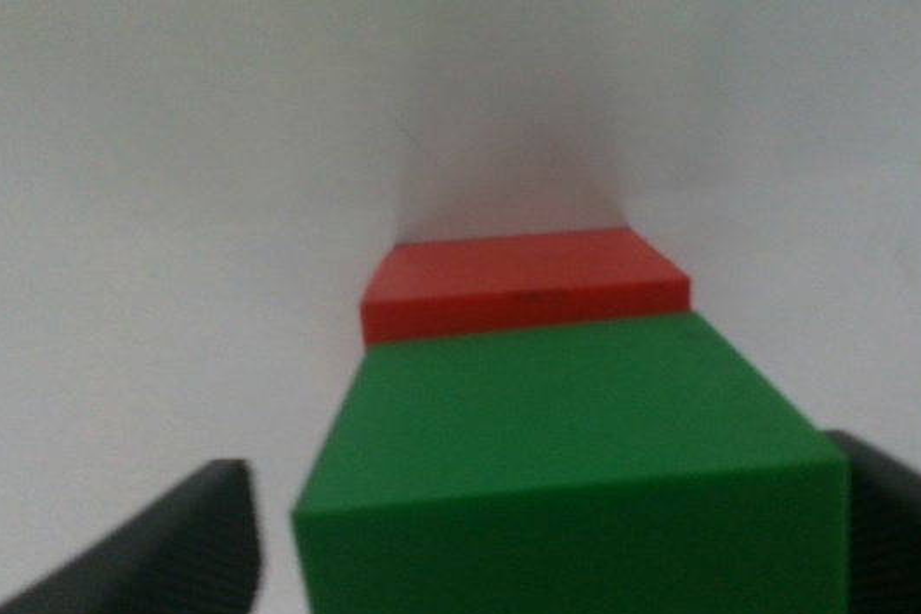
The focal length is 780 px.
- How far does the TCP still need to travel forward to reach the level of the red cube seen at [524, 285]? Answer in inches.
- 0.9 inches
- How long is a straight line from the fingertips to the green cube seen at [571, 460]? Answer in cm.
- 3.5 centimeters
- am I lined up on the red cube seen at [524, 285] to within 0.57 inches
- No
